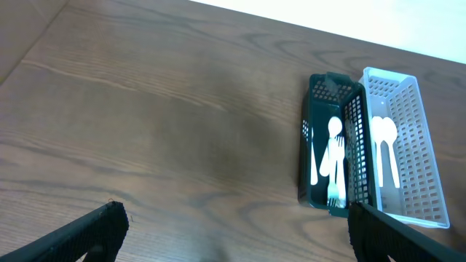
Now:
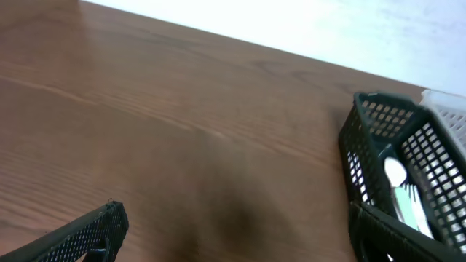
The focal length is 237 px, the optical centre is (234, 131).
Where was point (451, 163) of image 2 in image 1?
[361, 125]
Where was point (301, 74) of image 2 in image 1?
[283, 44]
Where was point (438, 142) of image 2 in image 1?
[360, 110]
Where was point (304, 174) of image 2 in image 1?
[274, 131]
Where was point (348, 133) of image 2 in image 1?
[305, 102]
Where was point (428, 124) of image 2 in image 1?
[359, 96]
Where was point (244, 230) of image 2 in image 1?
[235, 167]
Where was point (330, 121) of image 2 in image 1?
[299, 88]
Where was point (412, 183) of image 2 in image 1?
[342, 135]
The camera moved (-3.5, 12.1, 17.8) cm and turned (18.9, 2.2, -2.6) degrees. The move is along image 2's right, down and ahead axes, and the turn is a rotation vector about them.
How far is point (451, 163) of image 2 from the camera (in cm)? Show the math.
Same point in image 1: (361, 125)
Lens distortion: small
With the camera's turn undone = (361, 125) rotated by (-18.9, -2.2, 2.6) degrees = (354, 211)
Parallax in x = 354 − 451 = -97 px
Pixels from centre = 354 − 234 = 120 px
Depth = (focal length × move right − pixels from centre × move ahead) / parallax = (237 × (-3.5) − 120 × 17.8) / (-97) = (-829.5 − 2136) / (-97) = -2965.5 / (-97) = 30.6 cm
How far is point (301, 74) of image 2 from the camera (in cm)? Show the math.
Same point in image 1: (283, 44)
Lens distortion: small
With the camera's turn undone = (283, 44) rotated by (-18.9, -2.2, 2.6) degrees = (273, 128)
Parallax in y = 128 − 74 = 54 px
Pixels from centre = 128 − 131 = -3 px
Depth = (focal length × move down − pixels from centre × move ahead) / parallax = (237 × 12.1 − (-3) × 17.8) / 54 = (2867.7 − (-53.4)) / 54 = 2921.1 / 54 = 54.1 cm
